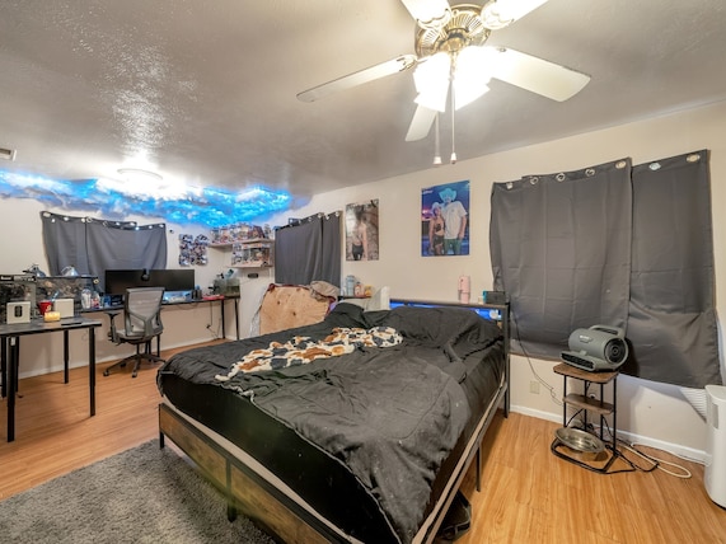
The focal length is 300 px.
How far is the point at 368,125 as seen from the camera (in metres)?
2.22

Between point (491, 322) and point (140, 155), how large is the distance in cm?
350

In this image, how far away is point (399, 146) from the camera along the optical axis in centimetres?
263

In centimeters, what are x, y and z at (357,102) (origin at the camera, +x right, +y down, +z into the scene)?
(-4, -108, 190)

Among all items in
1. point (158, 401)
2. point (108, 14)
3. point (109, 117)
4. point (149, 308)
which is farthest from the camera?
point (149, 308)

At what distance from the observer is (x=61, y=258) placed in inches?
146

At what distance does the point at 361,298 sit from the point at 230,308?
9.98 ft

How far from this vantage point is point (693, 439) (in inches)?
85.8

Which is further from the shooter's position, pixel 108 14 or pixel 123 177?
pixel 123 177

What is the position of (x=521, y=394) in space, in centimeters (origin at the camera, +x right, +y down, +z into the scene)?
(142, 111, 280)

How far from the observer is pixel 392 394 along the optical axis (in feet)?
4.76

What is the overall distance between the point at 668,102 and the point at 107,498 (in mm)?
4212

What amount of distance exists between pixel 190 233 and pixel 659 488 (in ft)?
20.2

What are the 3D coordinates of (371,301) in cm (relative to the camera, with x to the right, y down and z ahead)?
(8, 33, 336)

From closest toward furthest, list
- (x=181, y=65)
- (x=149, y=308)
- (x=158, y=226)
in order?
(x=181, y=65) < (x=149, y=308) < (x=158, y=226)

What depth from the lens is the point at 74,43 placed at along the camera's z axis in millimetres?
1321

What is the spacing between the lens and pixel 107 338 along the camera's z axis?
4.04 meters

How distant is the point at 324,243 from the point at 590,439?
3.23 m

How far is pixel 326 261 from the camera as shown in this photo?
405cm

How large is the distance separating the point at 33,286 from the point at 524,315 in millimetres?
4808

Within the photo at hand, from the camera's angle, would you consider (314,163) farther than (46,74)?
Yes

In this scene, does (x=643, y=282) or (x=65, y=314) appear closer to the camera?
(x=643, y=282)

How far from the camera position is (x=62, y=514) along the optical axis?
4.91 ft
